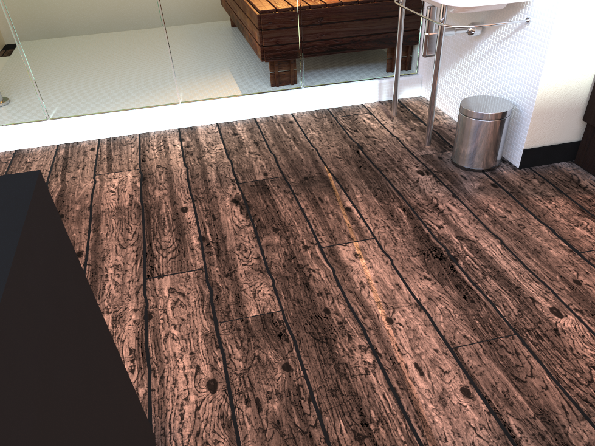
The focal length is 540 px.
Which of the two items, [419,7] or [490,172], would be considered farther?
[419,7]

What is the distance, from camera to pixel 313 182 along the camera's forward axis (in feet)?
7.88

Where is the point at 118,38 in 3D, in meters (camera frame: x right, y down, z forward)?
(-0.89, -0.91, 2.69)

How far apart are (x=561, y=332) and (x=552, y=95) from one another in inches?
43.6

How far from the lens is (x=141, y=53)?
2.75m

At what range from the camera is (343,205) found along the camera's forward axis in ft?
7.29

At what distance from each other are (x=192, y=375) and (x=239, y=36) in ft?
6.31

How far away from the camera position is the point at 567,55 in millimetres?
2143

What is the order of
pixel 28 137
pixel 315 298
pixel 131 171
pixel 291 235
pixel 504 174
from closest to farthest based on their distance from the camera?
1. pixel 315 298
2. pixel 291 235
3. pixel 504 174
4. pixel 131 171
5. pixel 28 137

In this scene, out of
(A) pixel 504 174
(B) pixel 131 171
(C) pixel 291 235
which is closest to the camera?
(C) pixel 291 235

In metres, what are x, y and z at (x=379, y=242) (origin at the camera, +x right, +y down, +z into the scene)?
(0.30, 0.07, 2.00)

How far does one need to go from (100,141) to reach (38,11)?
671 millimetres

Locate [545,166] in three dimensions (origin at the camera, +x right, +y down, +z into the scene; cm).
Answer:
(111, -25, 243)

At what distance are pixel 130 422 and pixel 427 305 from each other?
979 millimetres

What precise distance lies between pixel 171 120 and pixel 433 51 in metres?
1.41

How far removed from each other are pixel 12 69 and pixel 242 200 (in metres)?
1.37

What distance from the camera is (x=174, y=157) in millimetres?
2683

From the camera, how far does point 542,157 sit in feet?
7.90

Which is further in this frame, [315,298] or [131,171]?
[131,171]

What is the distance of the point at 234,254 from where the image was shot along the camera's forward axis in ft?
6.46

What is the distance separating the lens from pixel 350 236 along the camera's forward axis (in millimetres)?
2036

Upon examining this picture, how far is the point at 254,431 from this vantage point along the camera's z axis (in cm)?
135

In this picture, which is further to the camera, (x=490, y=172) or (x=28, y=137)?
(x=28, y=137)
